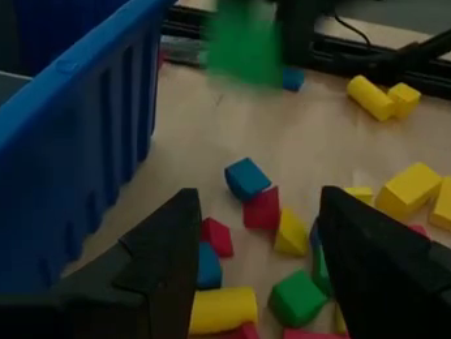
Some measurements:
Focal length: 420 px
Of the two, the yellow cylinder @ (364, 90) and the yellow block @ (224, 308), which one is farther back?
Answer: The farther one is the yellow cylinder.
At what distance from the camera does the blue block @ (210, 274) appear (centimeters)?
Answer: I'd say 33.0 centimeters.
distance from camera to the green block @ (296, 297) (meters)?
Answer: I'd estimate 0.326 meters.
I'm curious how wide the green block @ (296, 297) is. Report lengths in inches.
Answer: Probably around 1.5 inches.
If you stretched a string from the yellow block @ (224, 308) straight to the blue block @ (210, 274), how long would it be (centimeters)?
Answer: ~2.9 centimeters
